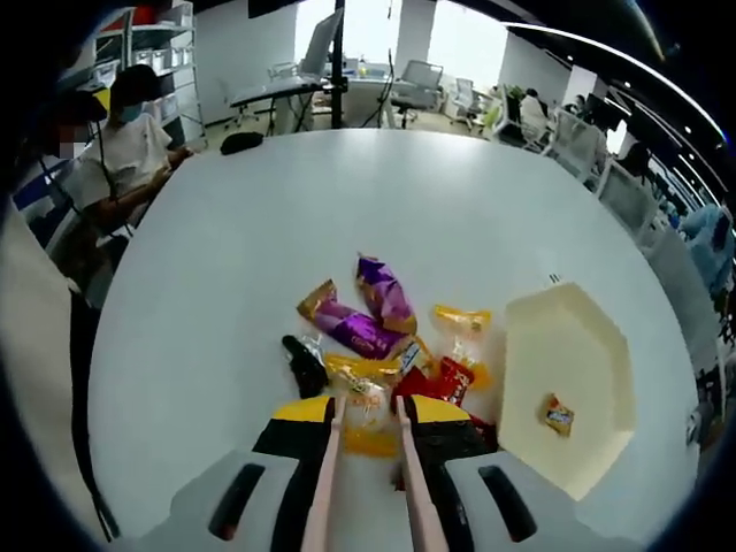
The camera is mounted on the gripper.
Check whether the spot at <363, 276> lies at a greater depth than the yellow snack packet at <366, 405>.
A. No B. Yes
B
